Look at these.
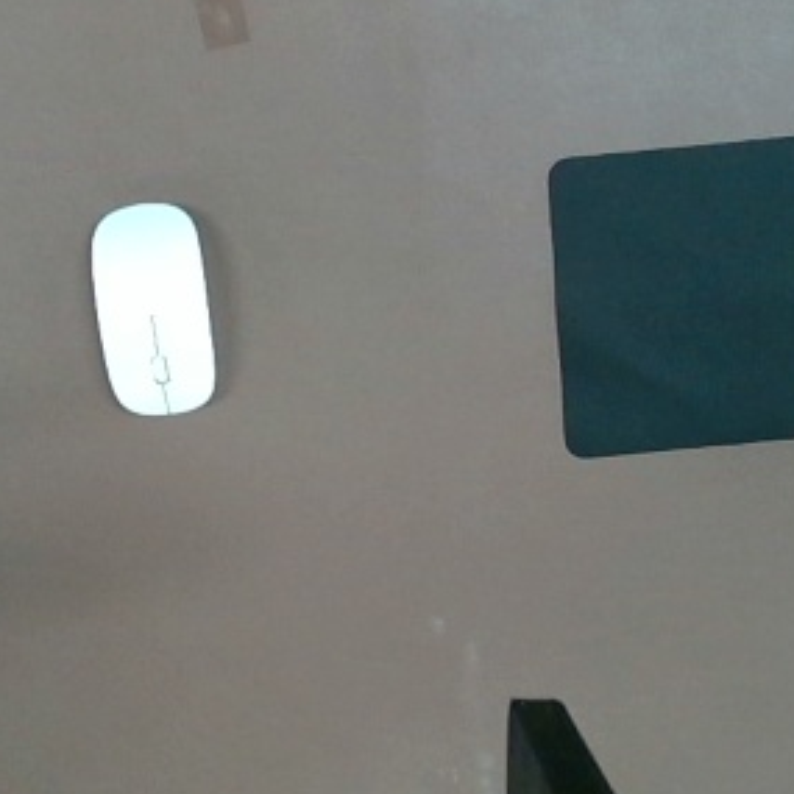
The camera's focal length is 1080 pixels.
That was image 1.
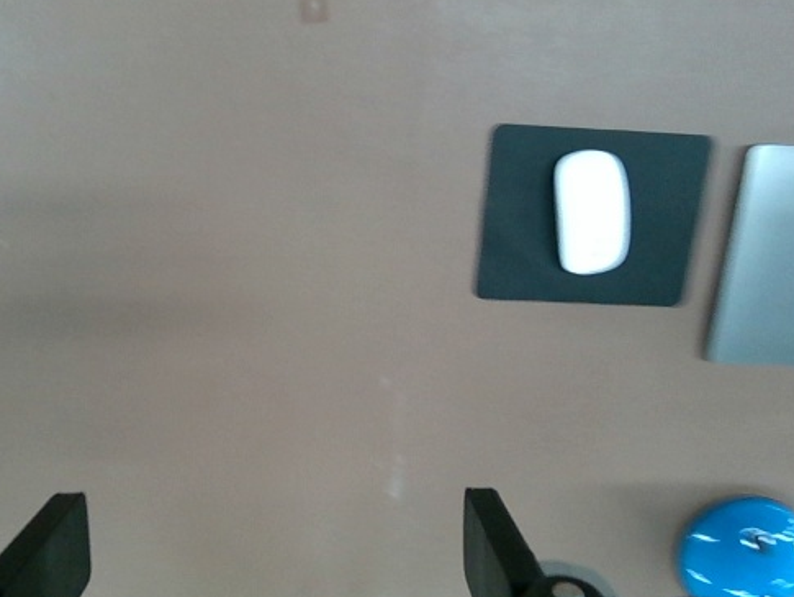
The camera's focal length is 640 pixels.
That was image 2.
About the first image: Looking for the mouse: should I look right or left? Left
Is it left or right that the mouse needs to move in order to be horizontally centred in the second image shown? Left
